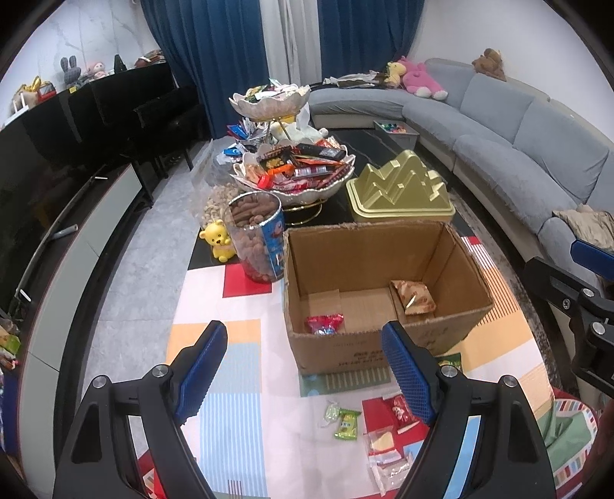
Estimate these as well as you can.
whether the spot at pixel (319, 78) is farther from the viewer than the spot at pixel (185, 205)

yes

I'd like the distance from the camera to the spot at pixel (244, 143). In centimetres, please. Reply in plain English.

Roughly 78.1 cm.

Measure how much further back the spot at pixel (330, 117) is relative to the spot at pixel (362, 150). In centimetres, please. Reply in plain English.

The gap is 82.0 cm.

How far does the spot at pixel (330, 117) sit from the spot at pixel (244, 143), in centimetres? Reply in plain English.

About 116.3 cm.

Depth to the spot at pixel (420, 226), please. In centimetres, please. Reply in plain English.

It's roughly 30.1 cm from the lens.

